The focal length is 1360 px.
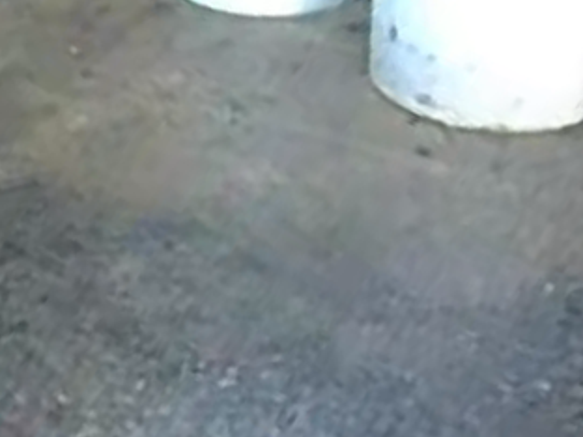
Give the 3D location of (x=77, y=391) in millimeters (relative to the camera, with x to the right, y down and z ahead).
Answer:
(-167, 135, 1071)

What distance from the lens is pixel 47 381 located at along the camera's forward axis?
108.7cm

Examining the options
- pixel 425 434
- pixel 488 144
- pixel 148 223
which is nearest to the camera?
pixel 425 434

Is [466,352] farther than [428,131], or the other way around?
[428,131]

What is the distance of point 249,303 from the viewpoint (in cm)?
116.3

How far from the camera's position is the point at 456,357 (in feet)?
3.705

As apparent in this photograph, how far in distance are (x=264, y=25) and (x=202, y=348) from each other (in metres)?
0.641

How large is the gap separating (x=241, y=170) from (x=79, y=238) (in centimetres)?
19.1

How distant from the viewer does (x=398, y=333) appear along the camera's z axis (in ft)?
3.748

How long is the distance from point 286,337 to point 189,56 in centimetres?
54.8

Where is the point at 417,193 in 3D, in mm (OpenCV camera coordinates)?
(122, -25, 1349)

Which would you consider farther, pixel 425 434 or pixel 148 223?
pixel 148 223

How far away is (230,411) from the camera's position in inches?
42.07

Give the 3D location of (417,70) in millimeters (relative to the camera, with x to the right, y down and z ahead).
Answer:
(133, -157, 1456)

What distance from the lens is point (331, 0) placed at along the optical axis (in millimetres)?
1706

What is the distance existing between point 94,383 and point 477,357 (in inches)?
12.16

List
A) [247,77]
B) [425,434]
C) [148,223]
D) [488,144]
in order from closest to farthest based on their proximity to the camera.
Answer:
[425,434] → [148,223] → [488,144] → [247,77]

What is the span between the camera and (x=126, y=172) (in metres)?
1.369

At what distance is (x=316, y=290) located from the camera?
1.180 meters

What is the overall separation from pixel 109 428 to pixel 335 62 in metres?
0.679

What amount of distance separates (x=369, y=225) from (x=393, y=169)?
0.116m

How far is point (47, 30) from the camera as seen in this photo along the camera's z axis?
1.654 m

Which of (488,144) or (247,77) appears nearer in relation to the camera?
(488,144)
